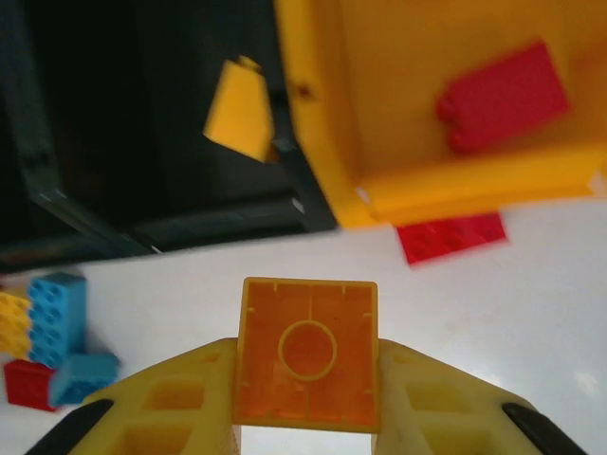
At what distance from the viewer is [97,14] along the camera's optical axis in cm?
19.7

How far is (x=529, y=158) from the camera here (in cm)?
14.1

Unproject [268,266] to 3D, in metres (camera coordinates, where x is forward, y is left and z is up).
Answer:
(0.227, 0.020, -0.024)

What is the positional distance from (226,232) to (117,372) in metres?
0.15

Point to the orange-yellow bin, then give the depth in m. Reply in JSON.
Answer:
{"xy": [474, 185], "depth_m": 0.151}

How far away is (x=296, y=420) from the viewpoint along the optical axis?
3.00 inches

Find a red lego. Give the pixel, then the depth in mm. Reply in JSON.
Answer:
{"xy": [503, 95], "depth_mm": 151}

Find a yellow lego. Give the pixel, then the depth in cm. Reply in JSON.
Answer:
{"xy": [242, 112], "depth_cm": 18.1}

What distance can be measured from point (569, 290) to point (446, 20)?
145 millimetres

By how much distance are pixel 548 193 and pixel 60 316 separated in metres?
0.30

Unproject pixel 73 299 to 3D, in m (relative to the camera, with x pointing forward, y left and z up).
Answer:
(0.259, 0.160, -0.050)

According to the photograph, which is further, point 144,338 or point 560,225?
point 144,338

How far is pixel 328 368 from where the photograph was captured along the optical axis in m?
0.08

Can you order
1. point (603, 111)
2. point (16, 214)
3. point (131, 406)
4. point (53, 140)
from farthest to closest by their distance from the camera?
point (16, 214) > point (53, 140) > point (603, 111) > point (131, 406)

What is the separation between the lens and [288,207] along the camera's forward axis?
6.70 inches

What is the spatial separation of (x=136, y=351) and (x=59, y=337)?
0.173 ft

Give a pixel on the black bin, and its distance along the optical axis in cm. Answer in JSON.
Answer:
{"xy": [142, 142], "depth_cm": 21.7}

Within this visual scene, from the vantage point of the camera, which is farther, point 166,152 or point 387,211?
point 166,152

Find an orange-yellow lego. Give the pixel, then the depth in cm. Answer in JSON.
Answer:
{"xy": [306, 353], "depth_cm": 8.0}

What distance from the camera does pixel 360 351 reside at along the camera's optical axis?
80 millimetres

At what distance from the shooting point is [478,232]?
17.3cm

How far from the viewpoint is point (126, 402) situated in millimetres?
63
